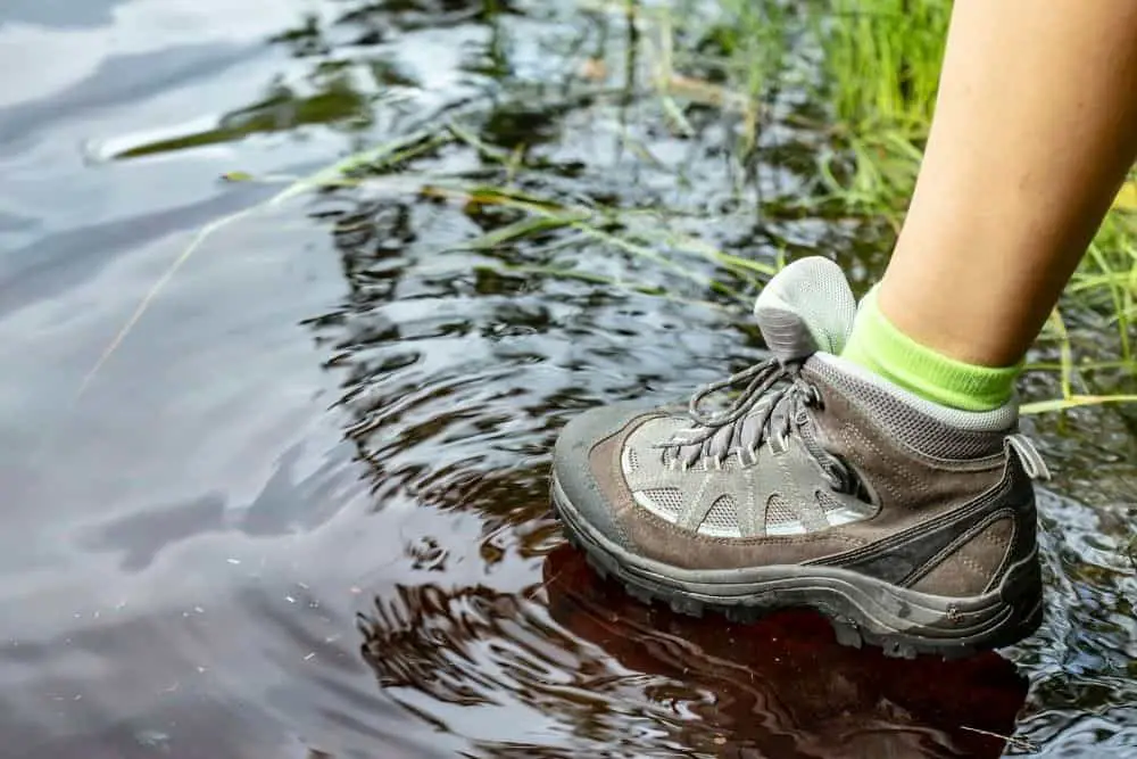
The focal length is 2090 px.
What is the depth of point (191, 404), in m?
1.388
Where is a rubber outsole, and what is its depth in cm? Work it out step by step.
Position in the image: (824, 596)
Edges: (569, 542), (1036, 627)
Size in the image = √((1036 − 569)² + (627 − 542)²) = 475 px
Actual size ≈ 26.9 cm
Depth = focal length × actual size ÷ size in the image = 2090 × 26.9 ÷ 475 = 118.4 cm
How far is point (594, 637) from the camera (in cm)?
118.3
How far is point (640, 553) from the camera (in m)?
1.223
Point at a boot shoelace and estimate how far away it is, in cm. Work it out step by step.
Position in the image: (752, 420)
Edges: (658, 445), (822, 406)
Size in the image = √((822 − 658)² + (445 − 406)²) = 169 px
Actual size ≈ 9.9 cm
Depth = focal length × actual size ÷ size in the image = 2090 × 9.9 ÷ 169 = 122.4 cm
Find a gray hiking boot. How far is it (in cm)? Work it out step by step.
Position in the image: (815, 494)
Edges: (556, 446), (1034, 535)
Size in the image = √((1034 − 556)² + (535 − 446)²) = 486 px
Actual size ≈ 27.5 cm
Depth = focal length × actual size ÷ size in the image = 2090 × 27.5 ÷ 486 = 118.3 cm
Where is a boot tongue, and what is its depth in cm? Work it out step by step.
Position in the image: (806, 310)
Edges: (774, 356), (837, 265)
Size in the image = √((837 − 774)² + (356 − 265)²) = 111 px
Actual size ≈ 6.2 cm
Depth = focal length × actual size ÷ size in the image = 2090 × 6.2 ÷ 111 = 116.7 cm
